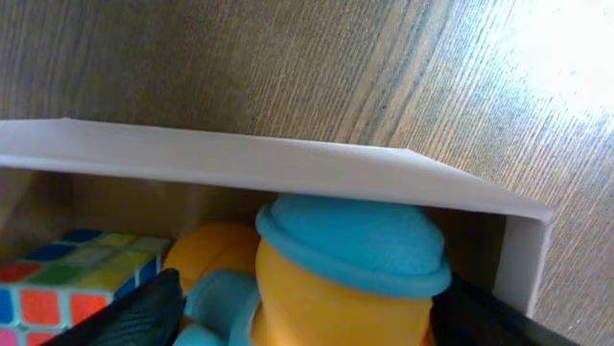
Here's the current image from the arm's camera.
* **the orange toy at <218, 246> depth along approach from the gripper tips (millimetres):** 35
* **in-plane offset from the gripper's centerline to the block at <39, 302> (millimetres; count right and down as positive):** (-107, +29)
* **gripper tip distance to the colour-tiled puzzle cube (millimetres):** 105
